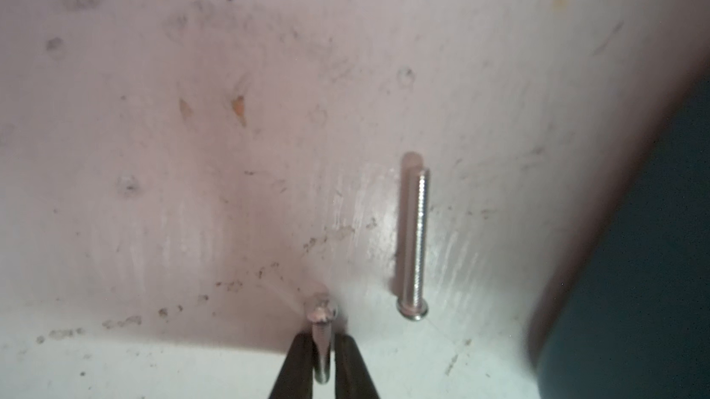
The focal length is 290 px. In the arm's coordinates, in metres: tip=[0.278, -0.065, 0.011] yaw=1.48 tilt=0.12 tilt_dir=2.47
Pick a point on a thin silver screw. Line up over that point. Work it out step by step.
Thin silver screw: pixel (413, 306)
Where the gripper would land: (321, 352)
Error right in the image ≈ 0.029 m
Error up in the image ≈ 0.016 m
Image right, in the arm's axes = (cos(yaw), sin(yaw)) = (cos(1.48), sin(1.48)) = (0.091, 0.996)
Image up, in the arm's axes = (-sin(yaw), cos(yaw)) = (-0.996, 0.091)
Move = error right · image right + error up · image up = 0.029 · (0.091, 0.996) + 0.016 · (-0.996, 0.091) = (-0.013, 0.030) m
Goal = tip + move = (0.278, -0.065) + (-0.013, 0.030) = (0.265, -0.035) m
Distance to move = √((-0.013)² + 0.030²) = 0.033 m
Lined up to begin with (within 0.02 m)? 0.033 ≥ 0.02, so no
